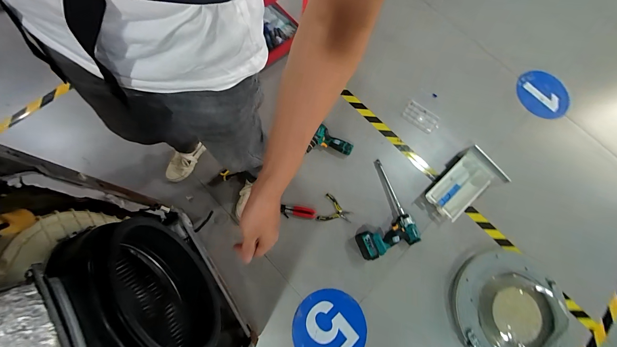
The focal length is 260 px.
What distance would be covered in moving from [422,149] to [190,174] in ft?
3.501

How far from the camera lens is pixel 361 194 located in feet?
3.762

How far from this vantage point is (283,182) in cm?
35.5

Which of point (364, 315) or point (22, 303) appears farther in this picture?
point (364, 315)

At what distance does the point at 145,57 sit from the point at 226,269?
0.871m

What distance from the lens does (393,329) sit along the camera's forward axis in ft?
3.016

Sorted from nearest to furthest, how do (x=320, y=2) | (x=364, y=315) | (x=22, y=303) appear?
(x=320, y=2)
(x=22, y=303)
(x=364, y=315)

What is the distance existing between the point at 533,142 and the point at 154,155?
1754mm

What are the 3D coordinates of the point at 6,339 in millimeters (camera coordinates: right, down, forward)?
(-344, 189, 298)

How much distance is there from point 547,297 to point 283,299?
0.889m

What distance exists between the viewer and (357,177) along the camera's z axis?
3.848ft

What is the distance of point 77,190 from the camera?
0.553 metres

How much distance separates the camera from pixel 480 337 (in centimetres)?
85.8

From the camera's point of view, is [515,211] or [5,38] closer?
[515,211]

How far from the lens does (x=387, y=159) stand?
1211 millimetres

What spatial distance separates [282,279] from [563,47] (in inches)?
69.69

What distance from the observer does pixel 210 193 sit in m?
1.143

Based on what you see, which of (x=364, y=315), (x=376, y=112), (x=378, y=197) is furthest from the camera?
(x=376, y=112)

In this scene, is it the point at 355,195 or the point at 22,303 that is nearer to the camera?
the point at 22,303

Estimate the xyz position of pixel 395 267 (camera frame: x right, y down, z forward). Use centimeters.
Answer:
(33.9, 36.7, 102.3)

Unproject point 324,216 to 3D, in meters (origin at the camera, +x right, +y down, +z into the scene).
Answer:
(0.066, 0.183, 1.115)

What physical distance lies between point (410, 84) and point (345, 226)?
0.792 meters

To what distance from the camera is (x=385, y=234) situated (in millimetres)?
1072
